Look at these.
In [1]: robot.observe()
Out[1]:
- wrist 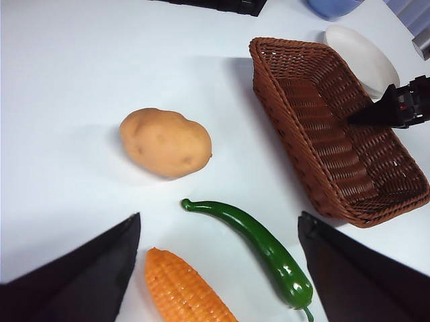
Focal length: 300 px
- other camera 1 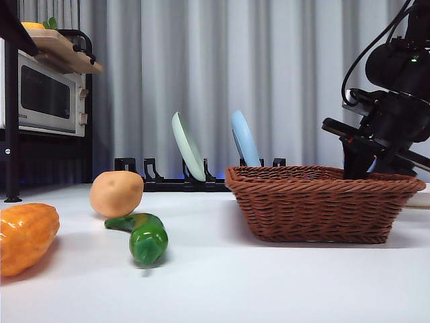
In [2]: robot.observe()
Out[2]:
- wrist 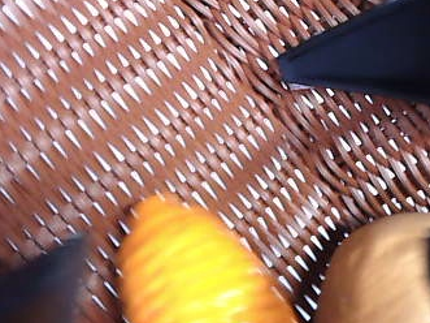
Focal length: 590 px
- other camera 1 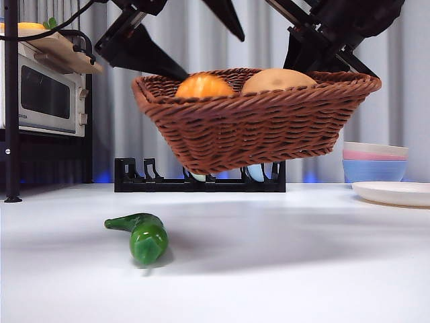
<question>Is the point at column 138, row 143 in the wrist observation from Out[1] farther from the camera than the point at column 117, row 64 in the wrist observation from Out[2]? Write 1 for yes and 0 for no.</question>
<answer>1</answer>
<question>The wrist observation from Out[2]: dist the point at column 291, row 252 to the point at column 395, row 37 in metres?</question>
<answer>0.086 metres</answer>
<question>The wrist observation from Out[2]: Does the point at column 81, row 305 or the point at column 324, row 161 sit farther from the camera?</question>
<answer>The point at column 324, row 161</answer>
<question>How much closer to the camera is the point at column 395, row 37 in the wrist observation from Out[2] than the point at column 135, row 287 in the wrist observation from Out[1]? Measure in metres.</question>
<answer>0.085 metres</answer>
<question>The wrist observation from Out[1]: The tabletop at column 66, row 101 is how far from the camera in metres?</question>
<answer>0.339 metres</answer>
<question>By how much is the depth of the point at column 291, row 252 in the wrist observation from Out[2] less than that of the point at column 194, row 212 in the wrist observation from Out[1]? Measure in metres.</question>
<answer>0.111 metres</answer>
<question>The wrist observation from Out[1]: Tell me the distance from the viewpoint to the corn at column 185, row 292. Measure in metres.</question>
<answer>0.230 metres</answer>
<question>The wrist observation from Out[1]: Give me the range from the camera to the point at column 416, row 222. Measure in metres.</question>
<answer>0.472 metres</answer>
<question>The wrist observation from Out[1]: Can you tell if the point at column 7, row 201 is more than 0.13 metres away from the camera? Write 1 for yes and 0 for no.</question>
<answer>1</answer>
